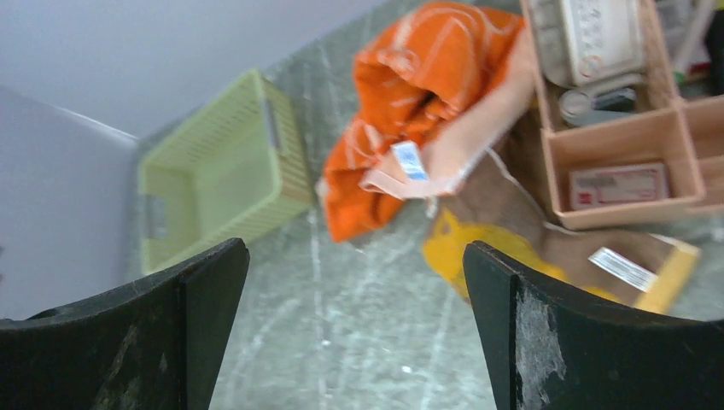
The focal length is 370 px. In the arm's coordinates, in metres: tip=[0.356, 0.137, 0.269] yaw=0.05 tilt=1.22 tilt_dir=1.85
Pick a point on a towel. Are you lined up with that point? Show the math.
Towel: pixel (443, 70)
Where the gripper would land if lowered vertically: (503, 285)
Error right in the picture ≈ -0.010 m
Error up in the picture ≈ 0.181 m
Picture right, in the arm's axes = (cos(yaw), sin(yaw)) = (cos(0.05), sin(0.05)) = (0.999, 0.050)
Picture up, in the arm's axes = (-sin(yaw), cos(yaw)) = (-0.050, 0.999)
Move = error right · picture right + error up · picture up = -0.010 · (0.999, 0.050) + 0.181 · (-0.050, 0.999) = (-0.019, 0.180) m
New position = tip + move = (0.356, 0.137) + (-0.019, 0.180) = (0.337, 0.317) m
Distance to move = √((-0.019)² + 0.180²) = 0.181 m
Lined up (within 0.02 m)? 0.181 ≥ 0.02, so no
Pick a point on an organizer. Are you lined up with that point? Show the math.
Organizer: pixel (672, 134)
Where the gripper would land if lowered vertically: (503, 285)
Error right in the picture ≈ 0.141 m
Error up in the picture ≈ 0.098 m
Picture right, in the arm's axes = (cos(yaw), sin(yaw)) = (cos(0.05), sin(0.05)) = (0.999, 0.050)
Picture up, in the arm's axes = (-sin(yaw), cos(yaw)) = (-0.050, 0.999)
Move = error right · picture right + error up · picture up = 0.141 · (0.999, 0.050) + 0.098 · (-0.050, 0.999) = (0.136, 0.105) m
New position = tip + move = (0.356, 0.137) + (0.136, 0.105) = (0.492, 0.242) m
Distance to move = √(0.136² + 0.105²) = 0.172 m
Lined up (within 0.02 m)? 0.172 ≥ 0.02, so no
